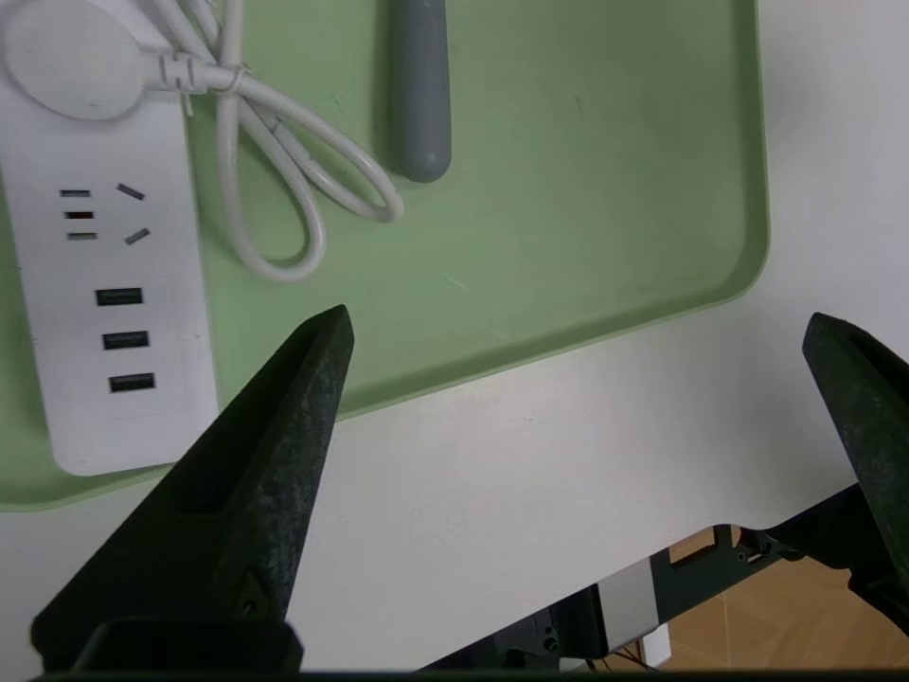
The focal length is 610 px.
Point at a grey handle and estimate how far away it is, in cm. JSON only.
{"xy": [431, 150], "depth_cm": 23.8}
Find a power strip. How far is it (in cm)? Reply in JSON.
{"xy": [95, 173], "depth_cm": 18.2}
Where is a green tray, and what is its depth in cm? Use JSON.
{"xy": [582, 233], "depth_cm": 30.0}
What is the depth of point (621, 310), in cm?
31.9
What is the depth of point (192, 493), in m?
0.08
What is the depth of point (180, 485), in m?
0.08
